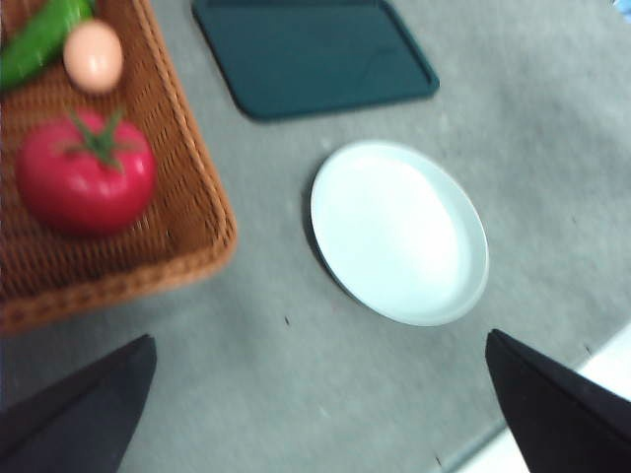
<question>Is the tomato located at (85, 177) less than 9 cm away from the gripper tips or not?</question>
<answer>no</answer>
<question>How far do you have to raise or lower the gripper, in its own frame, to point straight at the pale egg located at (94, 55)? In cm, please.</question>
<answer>up 8.1 cm</answer>
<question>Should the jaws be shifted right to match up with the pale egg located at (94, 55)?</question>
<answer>no</answer>
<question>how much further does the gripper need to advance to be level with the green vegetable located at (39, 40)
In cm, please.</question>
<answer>~26.8 cm</answer>
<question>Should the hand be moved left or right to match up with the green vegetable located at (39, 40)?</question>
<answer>left</answer>
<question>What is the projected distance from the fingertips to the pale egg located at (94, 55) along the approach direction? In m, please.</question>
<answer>~0.266 m</answer>
